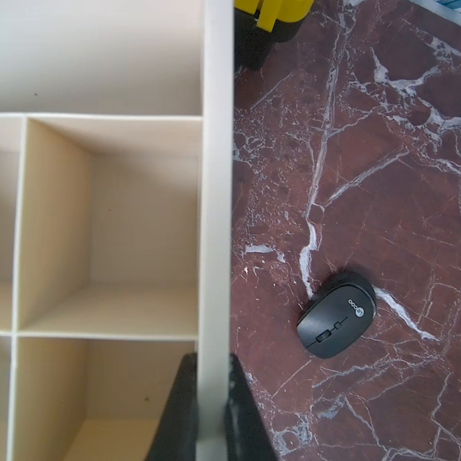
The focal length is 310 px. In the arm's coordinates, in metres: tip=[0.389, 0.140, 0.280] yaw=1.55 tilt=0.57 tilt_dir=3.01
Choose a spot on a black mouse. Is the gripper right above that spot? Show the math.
Black mouse: pixel (337, 313)
Where the gripper would land: (193, 266)
Gap right in the picture ≈ 0.158 m
Gap up in the picture ≈ -0.045 m
Picture right, in the arm's axes = (cos(yaw), sin(yaw)) = (cos(1.55), sin(1.55)) = (0.021, 1.000)
Picture up, in the arm's axes = (-sin(yaw), cos(yaw)) = (-1.000, 0.021)
Move = gap right · picture right + gap up · picture up = 0.158 · (0.021, 1.000) + (-0.045) · (-1.000, 0.021) = (0.048, 0.157) m
Target = tip + move = (0.389, 0.140) + (0.048, 0.157) = (0.437, 0.297) m
Distance to move = √(0.048² + 0.157²) = 0.164 m
Lined up (within 0.02 m)? 0.164 ≥ 0.02, so no
